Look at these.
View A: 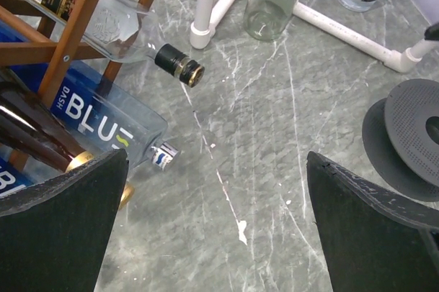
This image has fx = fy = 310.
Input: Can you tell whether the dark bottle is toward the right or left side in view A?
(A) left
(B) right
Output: (A)
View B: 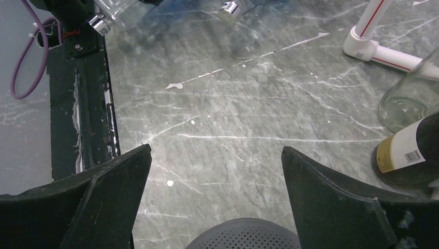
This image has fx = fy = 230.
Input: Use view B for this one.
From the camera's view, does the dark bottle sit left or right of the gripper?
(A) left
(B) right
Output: (B)
